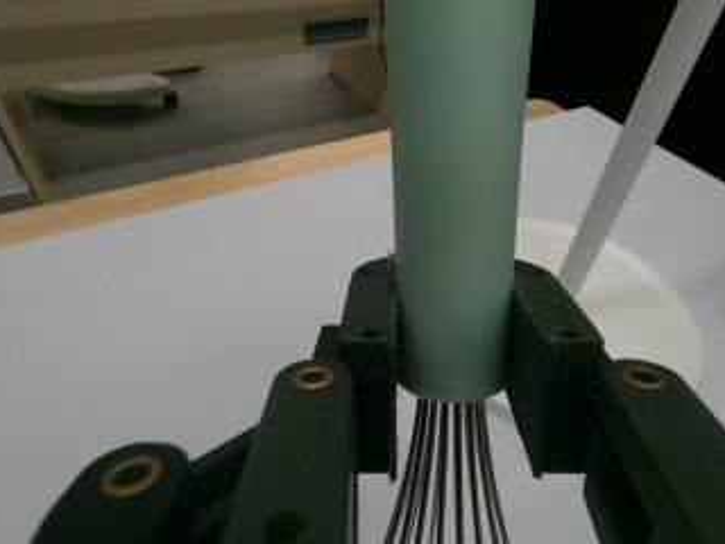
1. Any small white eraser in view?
no
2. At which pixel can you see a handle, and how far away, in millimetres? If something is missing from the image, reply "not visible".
(456, 205), 83 mm
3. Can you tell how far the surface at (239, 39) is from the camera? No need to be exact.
1383 mm
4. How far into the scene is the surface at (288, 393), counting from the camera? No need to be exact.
68 mm
